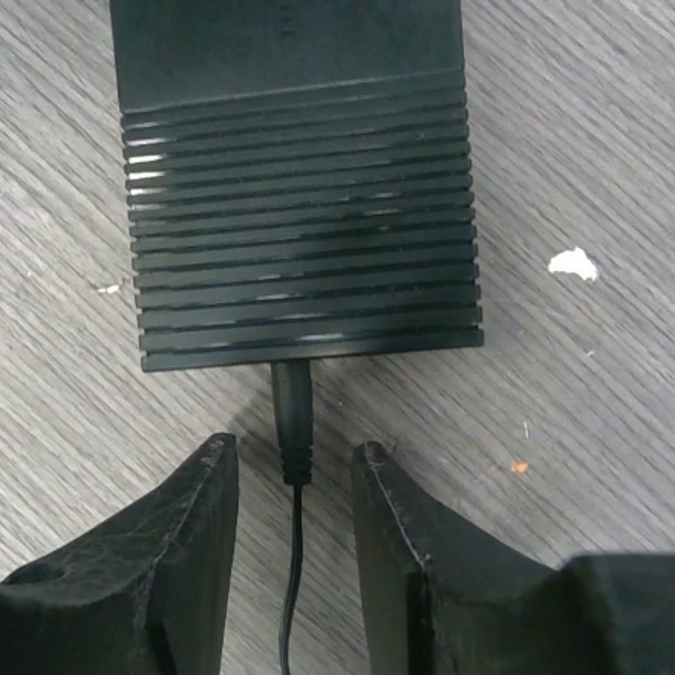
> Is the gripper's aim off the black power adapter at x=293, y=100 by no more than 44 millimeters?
Nope.
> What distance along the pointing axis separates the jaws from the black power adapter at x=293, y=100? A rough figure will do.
3 centimeters.
